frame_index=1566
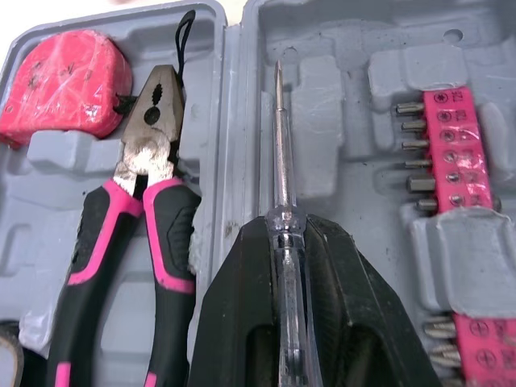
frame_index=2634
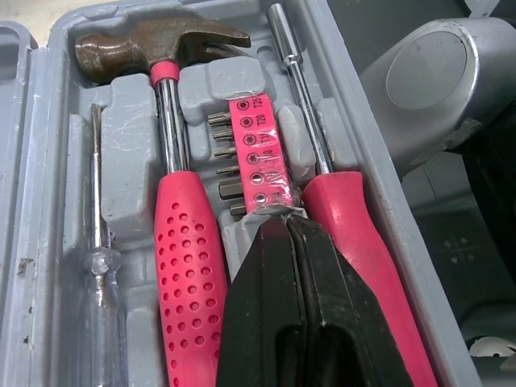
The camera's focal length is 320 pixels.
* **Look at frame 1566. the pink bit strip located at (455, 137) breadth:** 0.7 inches.
